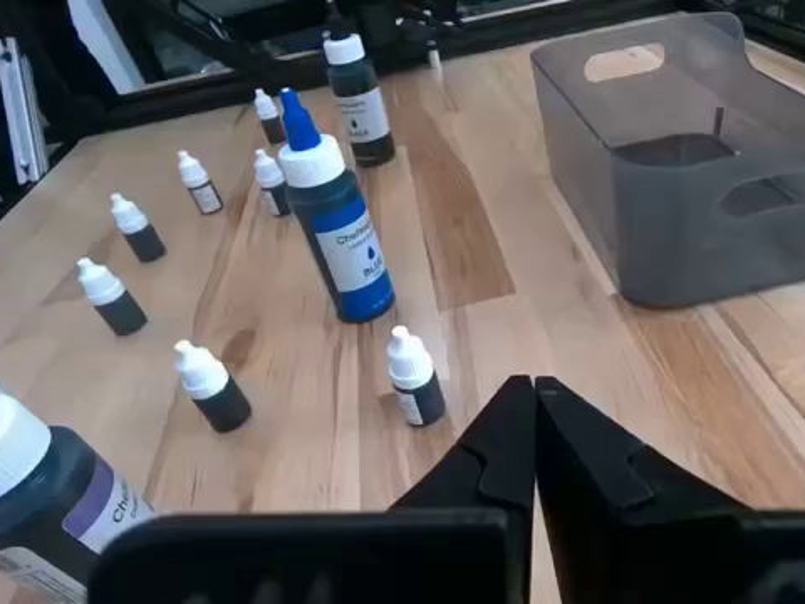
[request] If you slide a sheet of paper up over the printed photo from its bottom edge, which of the blue-capped bottle at (326, 198) or the white cap at (202, 371) gets hidden first?
[reply] the white cap
[request] The arm must reach the white cap at (202, 371), starting from the blue-capped bottle at (326, 198); which direction across the image is that, right or left?
[reply] left
[request] To make the white cap at (202, 371)'s bounding box enclose the blue-capped bottle at (326, 198) as well, do you extend it on the right or left side?
[reply] right
